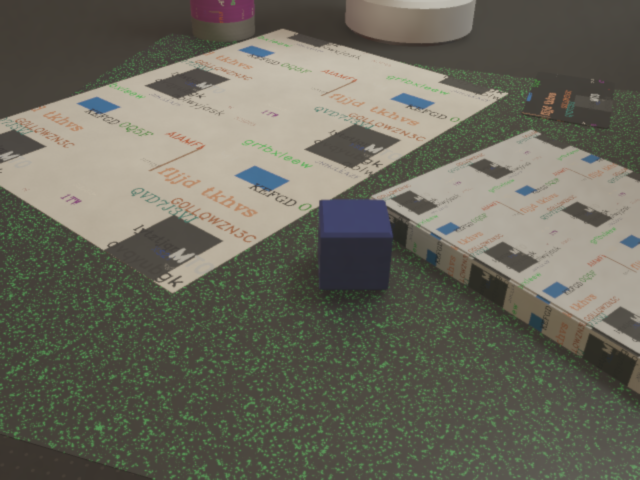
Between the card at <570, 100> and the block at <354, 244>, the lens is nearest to the block.
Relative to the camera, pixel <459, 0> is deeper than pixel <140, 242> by 23.5 cm.
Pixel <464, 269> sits 29.4 cm from the camera.
